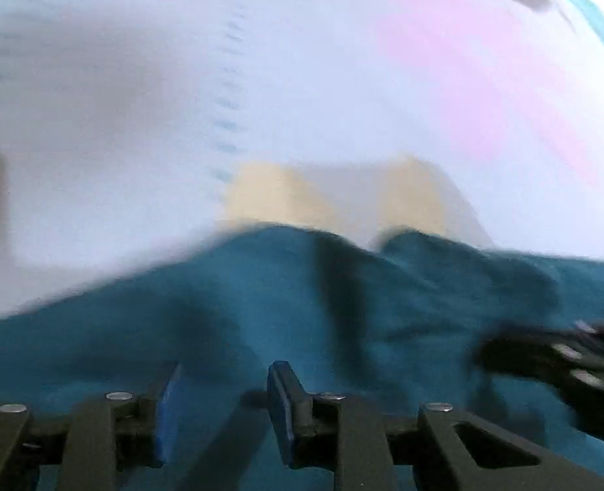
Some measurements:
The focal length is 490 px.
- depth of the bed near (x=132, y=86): 273 mm
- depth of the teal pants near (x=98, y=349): 149 mm
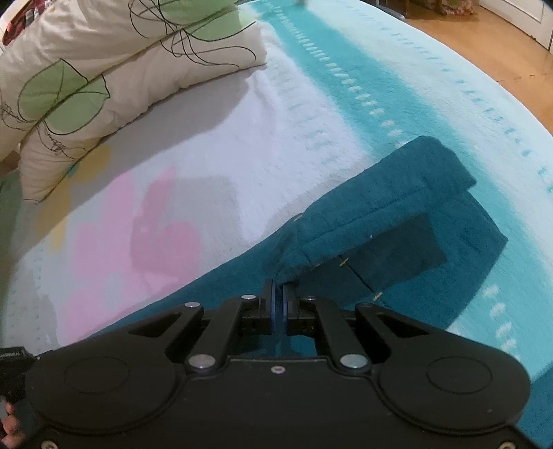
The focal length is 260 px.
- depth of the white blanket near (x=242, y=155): 264 mm
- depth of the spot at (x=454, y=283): 142 mm
